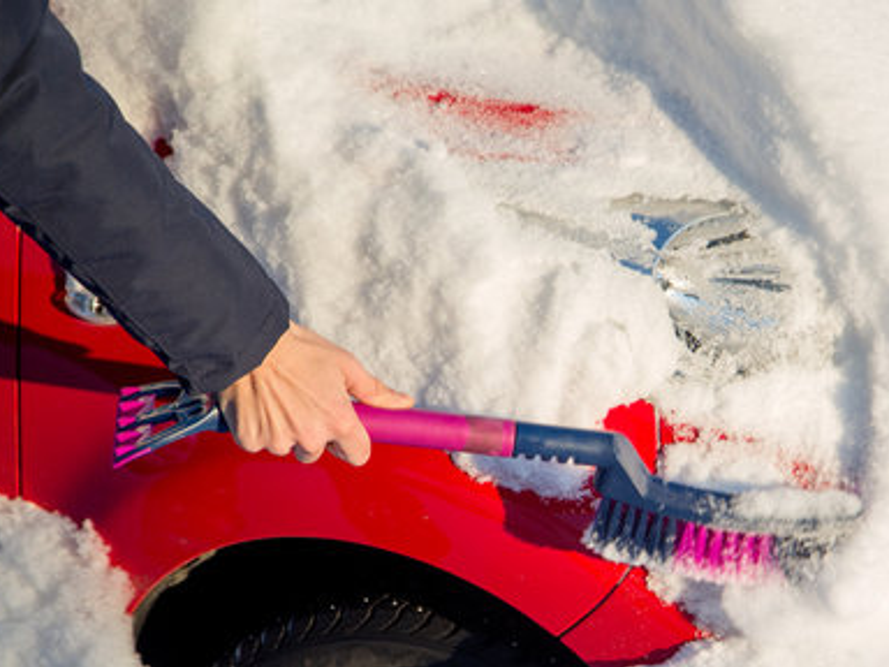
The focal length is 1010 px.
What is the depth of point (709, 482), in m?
0.79
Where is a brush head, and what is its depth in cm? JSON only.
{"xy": [702, 543], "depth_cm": 78.3}
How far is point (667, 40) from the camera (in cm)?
88.7
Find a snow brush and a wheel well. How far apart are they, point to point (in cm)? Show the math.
Snow brush: at (614, 480), depth ≈ 76.2 cm
Wheel well: at (306, 587), depth ≈ 88.9 cm
Offset in the image plane ≈ 28.4 cm
Depth offset = 88.9 - 76.2 = 12.7 cm
Distance = √(offset in the image plane² + depth offset²) = √(28.4² + 12.7²) = 31.1 cm
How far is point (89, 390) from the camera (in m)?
0.81
